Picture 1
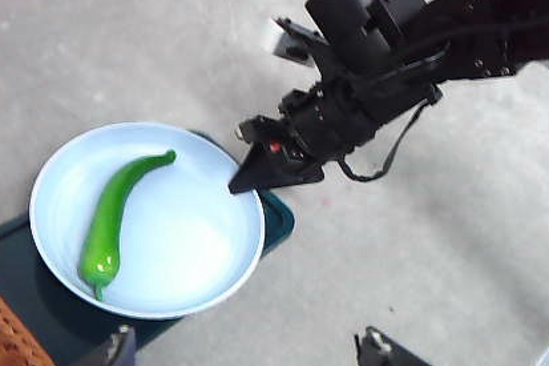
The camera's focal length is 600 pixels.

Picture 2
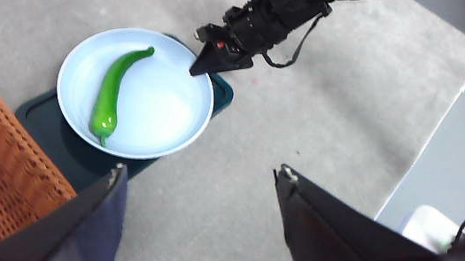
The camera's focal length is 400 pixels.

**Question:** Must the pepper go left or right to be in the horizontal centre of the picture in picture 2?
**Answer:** right

